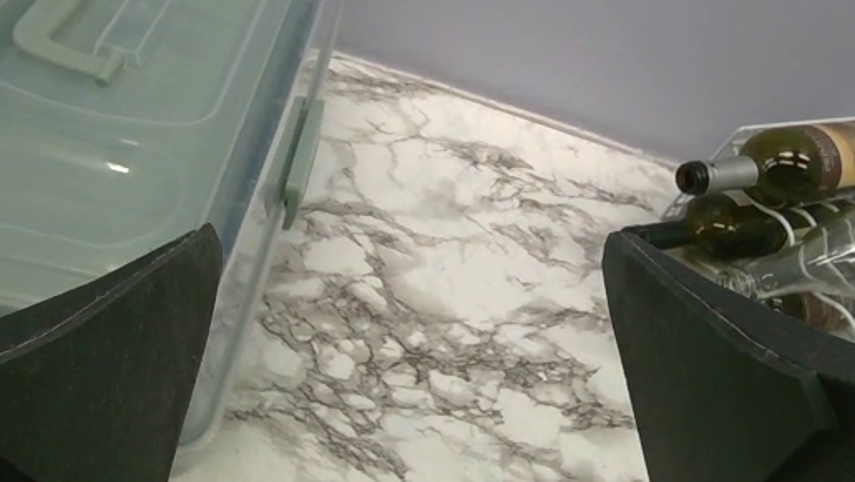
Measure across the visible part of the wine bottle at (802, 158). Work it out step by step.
Actual size ≈ 6.9 cm
Opposite edges: (798, 124), (808, 202)
Size in pixels = √((808 - 798)² + (202 - 124)²) = 79 px
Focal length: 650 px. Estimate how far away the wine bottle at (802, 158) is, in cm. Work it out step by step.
Distance = focal length × actual size / size in pixels = 650 × 6.9 / 79 = 56.8 cm
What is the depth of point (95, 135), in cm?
32.6
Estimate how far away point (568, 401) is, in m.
0.542
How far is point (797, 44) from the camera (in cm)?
65.5
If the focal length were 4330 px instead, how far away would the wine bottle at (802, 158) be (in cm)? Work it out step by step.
Distance = focal length × actual size / size in pixels = 4330 × 6.9 / 79 = 378.2 cm
